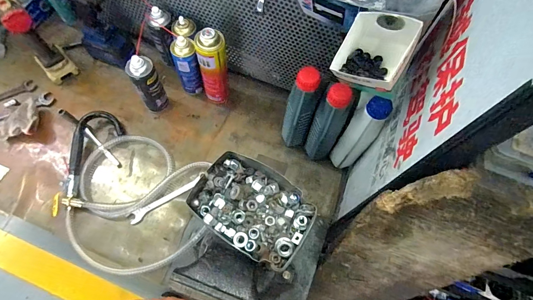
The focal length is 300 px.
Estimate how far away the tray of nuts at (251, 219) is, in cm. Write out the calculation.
Endpoints: (200, 175), (303, 243)
Physical size ≈ 20.3 cm
Apparent size = √((303 − 200)² + (243 − 175)²) = 123 px
Distance = focal length × physical size ÷ apparent size = 300 × 20.3 ÷ 123 = 49.5 cm
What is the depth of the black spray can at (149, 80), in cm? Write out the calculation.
Endpoints: (132, 55), (164, 108)
Physical size ≈ 15.8 cm
Apparent size = √((164 − 132)² + (108 − 55)²) = 62 px
Distance = focal length × physical size ÷ apparent size = 300 × 15.8 ÷ 62 = 76.5 cm
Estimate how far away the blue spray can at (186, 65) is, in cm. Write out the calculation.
Endpoints: (178, 35), (193, 95)
Physical size ≈ 16.3 cm
Apparent size = √((193 − 178)² + (95 − 35)²) = 62 px
Distance = focal length × physical size ÷ apparent size = 300 × 16.3 ÷ 62 = 78.9 cm
